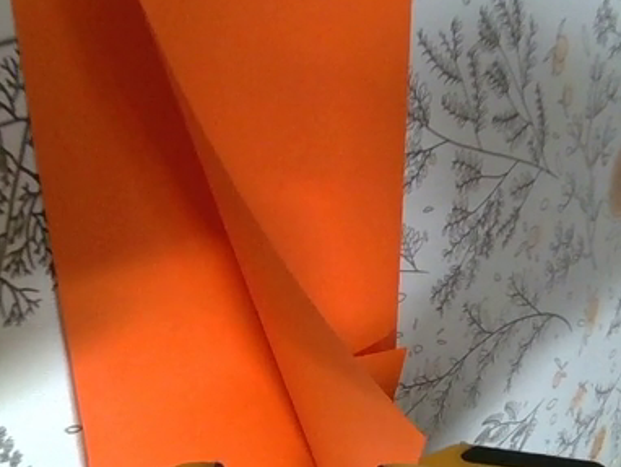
From the camera, how far is the spot at (197, 28) (cm)? Tell me briefly. -> About 11.9 cm from the camera.
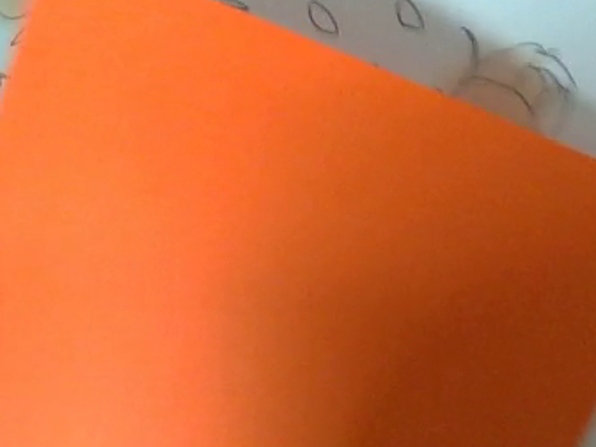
From the camera, how far is the spot at (424, 385) (cm)? Tell me briefly. -> About 10.0 cm from the camera.
